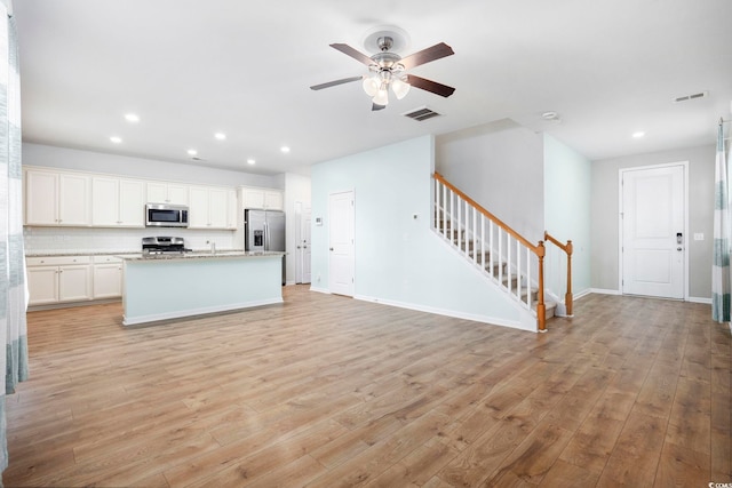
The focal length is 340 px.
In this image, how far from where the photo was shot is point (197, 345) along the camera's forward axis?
148 inches

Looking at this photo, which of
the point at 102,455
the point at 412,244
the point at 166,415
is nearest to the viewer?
the point at 102,455

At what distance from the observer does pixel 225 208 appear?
8.02 meters

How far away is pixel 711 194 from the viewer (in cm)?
594

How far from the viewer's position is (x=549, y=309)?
200 inches

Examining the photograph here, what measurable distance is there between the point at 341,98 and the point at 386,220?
2629 millimetres

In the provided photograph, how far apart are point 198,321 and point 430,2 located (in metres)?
4.68

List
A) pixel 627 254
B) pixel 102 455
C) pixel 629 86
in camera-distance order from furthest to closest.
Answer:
pixel 627 254 > pixel 629 86 > pixel 102 455

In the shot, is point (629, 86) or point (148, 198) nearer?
point (629, 86)

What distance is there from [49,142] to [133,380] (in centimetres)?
552

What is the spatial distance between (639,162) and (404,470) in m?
7.62

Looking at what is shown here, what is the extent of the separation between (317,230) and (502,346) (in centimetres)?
493

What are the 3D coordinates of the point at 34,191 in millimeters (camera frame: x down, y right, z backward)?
(-886, -5575, -5773)

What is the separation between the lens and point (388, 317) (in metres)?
5.13

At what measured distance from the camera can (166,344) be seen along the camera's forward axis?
3.81 m

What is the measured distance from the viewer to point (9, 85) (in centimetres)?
202

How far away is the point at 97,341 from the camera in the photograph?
3.97m

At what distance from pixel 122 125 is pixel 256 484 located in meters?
5.33

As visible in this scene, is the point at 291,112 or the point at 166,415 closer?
the point at 166,415

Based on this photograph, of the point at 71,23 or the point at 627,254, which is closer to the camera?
the point at 71,23

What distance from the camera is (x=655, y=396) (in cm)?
258

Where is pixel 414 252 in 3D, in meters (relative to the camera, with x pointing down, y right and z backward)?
(0.13, 0.81, -5.74)

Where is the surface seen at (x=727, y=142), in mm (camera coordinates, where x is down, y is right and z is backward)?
(-1379, 4903, -4645)
